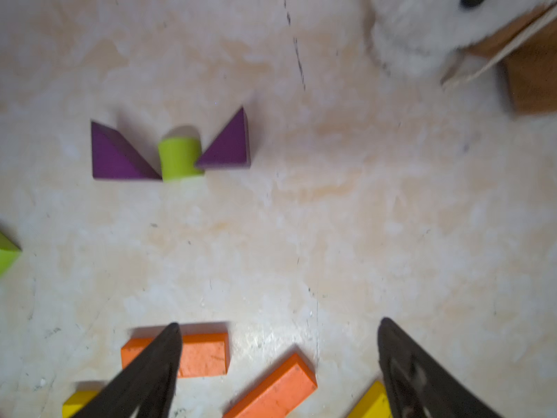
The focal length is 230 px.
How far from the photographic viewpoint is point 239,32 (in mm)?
205

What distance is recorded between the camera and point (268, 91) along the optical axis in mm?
208

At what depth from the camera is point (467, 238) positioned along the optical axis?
22.1 cm

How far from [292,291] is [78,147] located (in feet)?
0.735

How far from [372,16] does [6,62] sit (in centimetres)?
32.1

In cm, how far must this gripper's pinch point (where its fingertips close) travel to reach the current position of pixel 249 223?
12.4

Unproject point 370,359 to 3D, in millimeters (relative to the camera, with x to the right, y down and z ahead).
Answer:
(85, 130, 220)

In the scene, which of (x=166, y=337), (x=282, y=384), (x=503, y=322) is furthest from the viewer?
(x=503, y=322)

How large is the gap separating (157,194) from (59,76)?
127 mm

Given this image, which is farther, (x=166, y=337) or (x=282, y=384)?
(x=282, y=384)

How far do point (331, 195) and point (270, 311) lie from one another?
113 mm

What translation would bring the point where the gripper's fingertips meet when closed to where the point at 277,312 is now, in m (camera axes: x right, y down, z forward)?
(-0.001, 0.039, 0.119)

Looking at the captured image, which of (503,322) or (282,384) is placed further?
(503,322)

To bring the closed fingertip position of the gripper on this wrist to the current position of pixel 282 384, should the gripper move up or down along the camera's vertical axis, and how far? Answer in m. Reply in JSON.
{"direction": "down", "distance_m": 0.091}

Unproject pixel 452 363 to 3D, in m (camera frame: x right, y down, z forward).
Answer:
(0.163, 0.136, 0.224)

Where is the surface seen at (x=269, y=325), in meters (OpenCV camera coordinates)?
(-0.008, 0.099, 0.215)

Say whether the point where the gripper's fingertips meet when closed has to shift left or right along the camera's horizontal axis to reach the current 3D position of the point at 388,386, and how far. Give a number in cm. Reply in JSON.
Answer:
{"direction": "right", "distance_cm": 3.9}

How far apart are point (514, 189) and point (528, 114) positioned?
0.062 m

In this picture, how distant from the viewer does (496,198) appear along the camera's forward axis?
0.220m

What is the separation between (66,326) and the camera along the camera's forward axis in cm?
20.7

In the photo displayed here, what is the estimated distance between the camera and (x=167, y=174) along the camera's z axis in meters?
0.192

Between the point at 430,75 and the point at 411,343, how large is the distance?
0.719 ft

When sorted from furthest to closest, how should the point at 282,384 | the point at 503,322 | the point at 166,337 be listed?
the point at 503,322 → the point at 282,384 → the point at 166,337

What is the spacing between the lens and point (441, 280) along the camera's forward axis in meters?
0.221

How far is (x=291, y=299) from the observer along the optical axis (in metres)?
0.215

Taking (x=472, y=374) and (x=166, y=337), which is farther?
(x=472, y=374)

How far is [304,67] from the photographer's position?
0.208m
